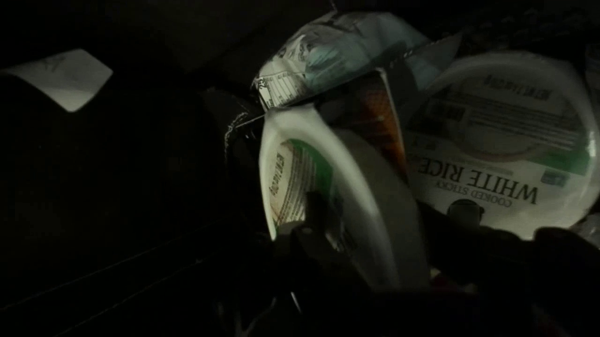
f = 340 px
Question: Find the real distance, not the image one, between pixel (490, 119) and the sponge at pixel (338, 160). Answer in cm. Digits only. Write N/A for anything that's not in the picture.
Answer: N/A

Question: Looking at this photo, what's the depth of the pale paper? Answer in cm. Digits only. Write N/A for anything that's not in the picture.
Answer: 13.1

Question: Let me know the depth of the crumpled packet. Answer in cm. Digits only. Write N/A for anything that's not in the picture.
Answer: 18.3

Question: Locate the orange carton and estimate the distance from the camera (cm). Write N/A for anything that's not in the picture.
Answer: (377, 114), 13.8 centimeters

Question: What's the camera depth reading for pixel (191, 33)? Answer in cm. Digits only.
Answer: 18.5

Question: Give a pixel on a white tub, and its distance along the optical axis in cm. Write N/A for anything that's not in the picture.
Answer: (360, 186), 12.7 centimeters

